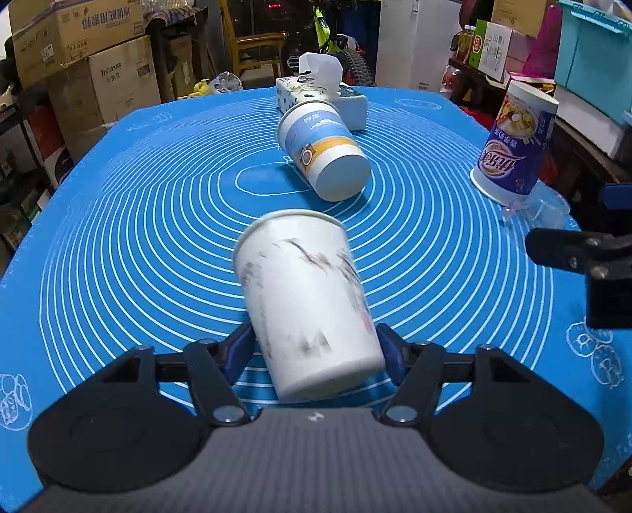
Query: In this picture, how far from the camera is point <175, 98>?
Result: The camera sees point <175, 98> at a depth of 119.0 centimeters.
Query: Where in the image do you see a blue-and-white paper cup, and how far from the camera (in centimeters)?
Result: <320, 150>, 22.4 centimeters
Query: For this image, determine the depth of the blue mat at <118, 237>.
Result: The picture puts the blue mat at <118, 237> at a depth of 22.6 centimeters.
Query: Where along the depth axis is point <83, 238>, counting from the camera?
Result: In camera coordinates, point <83, 238> has a depth of 22.5 centimeters.
